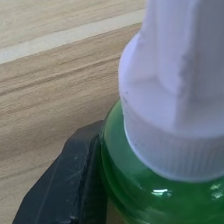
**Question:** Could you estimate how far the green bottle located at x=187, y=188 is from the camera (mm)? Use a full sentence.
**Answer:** The green bottle located at x=187, y=188 lies at roughly 62 mm from the camera.

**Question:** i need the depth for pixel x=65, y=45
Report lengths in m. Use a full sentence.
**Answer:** Seen from the camera, pixel x=65, y=45 lies at a depth of 0.133 m.

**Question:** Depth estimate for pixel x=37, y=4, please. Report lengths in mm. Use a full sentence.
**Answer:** The camera sees pixel x=37, y=4 at a depth of 153 mm.

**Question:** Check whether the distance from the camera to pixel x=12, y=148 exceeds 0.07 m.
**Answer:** Yes.

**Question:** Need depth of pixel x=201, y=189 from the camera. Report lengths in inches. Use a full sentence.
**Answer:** The camera is separated from pixel x=201, y=189 by 2.5 in.

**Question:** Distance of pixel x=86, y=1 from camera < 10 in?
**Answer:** Yes.

